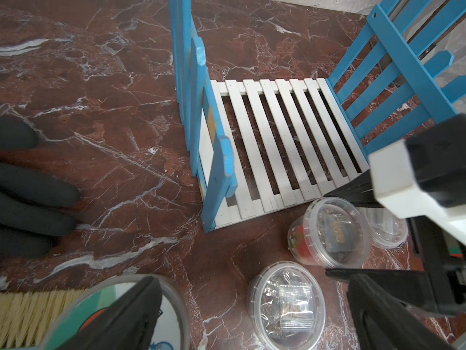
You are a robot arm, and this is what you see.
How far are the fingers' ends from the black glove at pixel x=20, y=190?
24.8 cm.
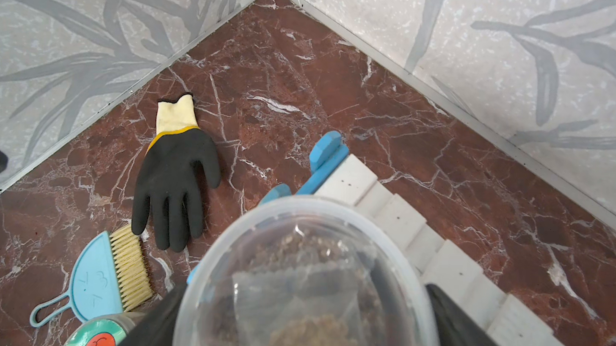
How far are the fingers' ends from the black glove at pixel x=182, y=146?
41.4 cm.
